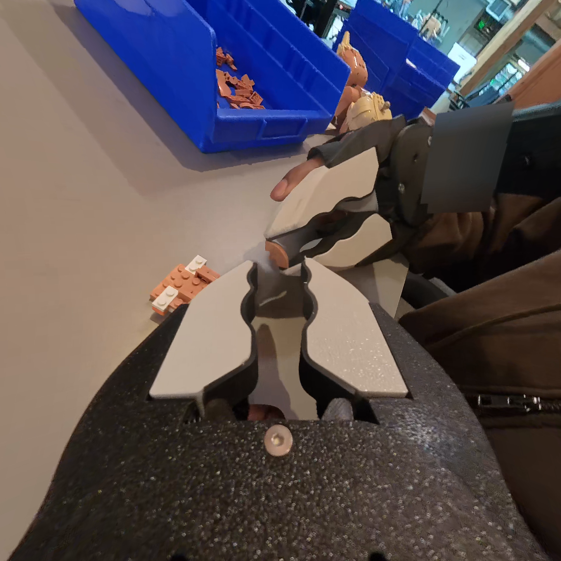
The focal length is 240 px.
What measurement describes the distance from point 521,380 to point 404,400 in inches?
7.05

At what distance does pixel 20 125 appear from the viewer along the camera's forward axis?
0.600 feet

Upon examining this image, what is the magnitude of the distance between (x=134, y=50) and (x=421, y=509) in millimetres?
391

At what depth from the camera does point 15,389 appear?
0.114m

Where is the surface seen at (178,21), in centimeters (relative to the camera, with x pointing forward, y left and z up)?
(18.5, 8.1, 20.3)

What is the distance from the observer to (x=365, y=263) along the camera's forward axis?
0.178 metres

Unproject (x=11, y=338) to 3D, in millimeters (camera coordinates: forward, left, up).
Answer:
(122, 140, -30)

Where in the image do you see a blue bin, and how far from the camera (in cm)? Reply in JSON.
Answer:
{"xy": [273, 127], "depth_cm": 27.0}

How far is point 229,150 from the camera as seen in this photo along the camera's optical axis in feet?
0.916

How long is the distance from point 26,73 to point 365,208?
0.321 metres

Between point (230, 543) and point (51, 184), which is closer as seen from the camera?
point (230, 543)

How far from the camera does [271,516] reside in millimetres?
40

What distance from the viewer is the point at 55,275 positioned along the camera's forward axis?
144 mm

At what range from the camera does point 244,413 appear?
151mm

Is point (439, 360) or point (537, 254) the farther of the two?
point (537, 254)

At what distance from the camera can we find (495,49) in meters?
3.610

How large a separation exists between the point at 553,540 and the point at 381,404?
0.521ft

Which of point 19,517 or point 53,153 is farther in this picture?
point 53,153
